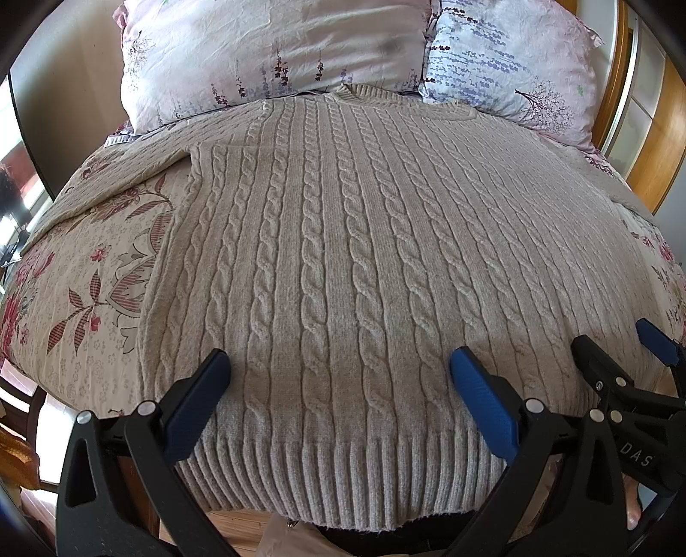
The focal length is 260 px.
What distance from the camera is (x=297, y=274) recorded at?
13.8cm

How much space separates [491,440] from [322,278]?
4.23 inches

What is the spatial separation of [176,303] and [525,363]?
18.9 centimetres

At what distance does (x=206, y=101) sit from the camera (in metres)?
0.306

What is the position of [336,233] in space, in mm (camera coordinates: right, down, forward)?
(-3, -27, 154)

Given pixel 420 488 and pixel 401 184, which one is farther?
pixel 401 184

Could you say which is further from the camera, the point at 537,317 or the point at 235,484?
the point at 537,317

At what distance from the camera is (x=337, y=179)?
0.620 ft

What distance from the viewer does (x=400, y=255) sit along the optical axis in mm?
146

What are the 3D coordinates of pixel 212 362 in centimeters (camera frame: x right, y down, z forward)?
(-5.2, 3.4, 9.4)

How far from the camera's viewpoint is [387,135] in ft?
0.791

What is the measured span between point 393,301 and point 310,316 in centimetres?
4.1

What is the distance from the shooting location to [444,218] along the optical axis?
164 mm

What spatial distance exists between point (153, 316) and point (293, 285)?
3.25 inches

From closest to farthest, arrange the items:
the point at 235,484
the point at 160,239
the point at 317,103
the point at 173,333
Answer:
the point at 235,484 → the point at 173,333 → the point at 160,239 → the point at 317,103

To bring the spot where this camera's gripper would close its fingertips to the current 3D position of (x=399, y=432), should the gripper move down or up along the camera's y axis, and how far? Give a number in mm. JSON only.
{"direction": "down", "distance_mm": 28}

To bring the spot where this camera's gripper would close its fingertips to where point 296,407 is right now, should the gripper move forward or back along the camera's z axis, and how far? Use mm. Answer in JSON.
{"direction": "back", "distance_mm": 30}

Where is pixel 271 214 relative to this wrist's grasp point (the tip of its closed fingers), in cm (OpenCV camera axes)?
(-4.5, -7.7, 3.4)

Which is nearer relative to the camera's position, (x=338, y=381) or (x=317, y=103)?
(x=338, y=381)

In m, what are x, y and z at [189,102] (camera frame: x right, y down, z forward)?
(-0.242, -0.283, 0.296)

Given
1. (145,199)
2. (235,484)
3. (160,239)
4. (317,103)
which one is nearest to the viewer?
(235,484)

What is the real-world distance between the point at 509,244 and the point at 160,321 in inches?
8.70

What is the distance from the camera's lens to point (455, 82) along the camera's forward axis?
11.98 inches

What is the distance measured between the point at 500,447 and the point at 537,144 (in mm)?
422

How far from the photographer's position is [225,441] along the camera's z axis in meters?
0.090

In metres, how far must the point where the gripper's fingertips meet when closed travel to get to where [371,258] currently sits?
0.051

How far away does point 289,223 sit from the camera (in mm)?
160
